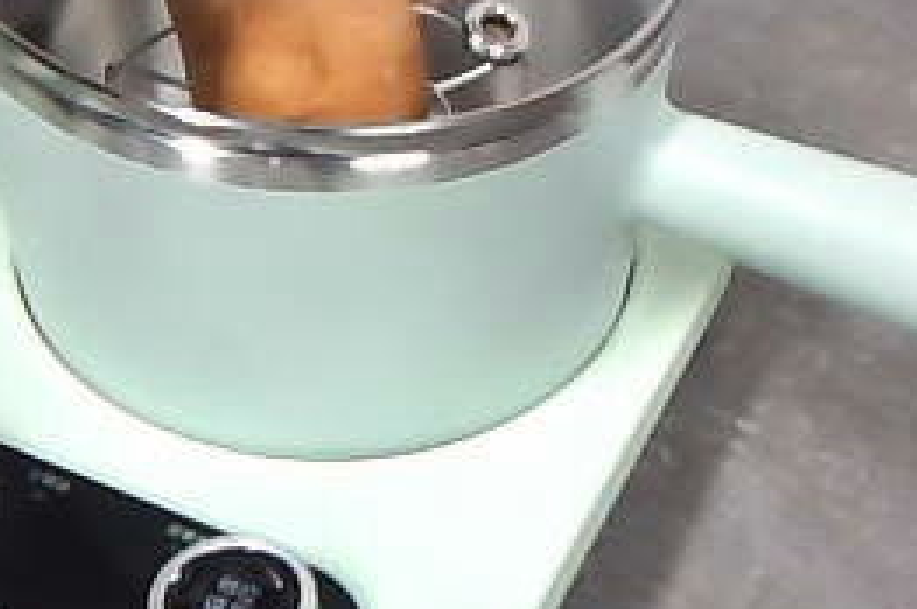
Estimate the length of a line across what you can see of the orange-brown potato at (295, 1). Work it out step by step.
Real size ≈ 5.5 cm
Edge pixels: (169, 1), (411, 1)
Apparent size = 411 - 169 = 242 px
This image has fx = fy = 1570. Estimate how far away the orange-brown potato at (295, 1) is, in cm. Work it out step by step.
Depth = focal length · real size / apparent size = 1570 · 5.5 / 242 = 35.7 cm
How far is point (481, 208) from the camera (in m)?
0.32
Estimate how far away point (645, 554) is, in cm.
43.0
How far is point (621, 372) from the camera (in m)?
0.40
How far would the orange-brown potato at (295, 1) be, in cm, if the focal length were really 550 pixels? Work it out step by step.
Depth = focal length · real size / apparent size = 550 · 5.5 / 242 = 12.5 cm
